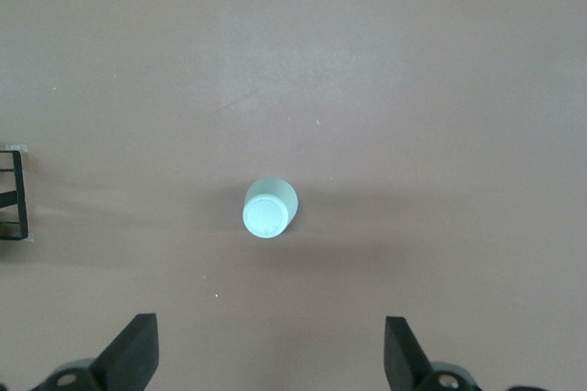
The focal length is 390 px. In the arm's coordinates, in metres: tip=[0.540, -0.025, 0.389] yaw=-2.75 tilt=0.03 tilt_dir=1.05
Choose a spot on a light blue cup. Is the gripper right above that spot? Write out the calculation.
Light blue cup: pixel (271, 207)
Spot straight below the gripper: (297, 189)
Gap right in the picture ≈ -0.031 m
Gap up in the picture ≈ -0.010 m
Picture right, in the arm's axes = (cos(yaw), sin(yaw)) = (cos(-2.75), sin(-2.75)) = (-0.924, -0.382)
Picture up, in the arm's axes = (-sin(yaw), cos(yaw)) = (0.382, -0.924)
Move = gap right × picture right + gap up × picture up = -0.031 × (-0.924, -0.382) + (-0.010) × (0.382, -0.924) = (0.025, 0.021) m
New position = tip + move = (0.540, -0.025) + (0.025, 0.021) = (0.565, -0.004) m
Distance to move = √(0.025² + 0.021²) = 0.033 m
Lined up (within 0.02 m)? 0.033 ≥ 0.02, so no
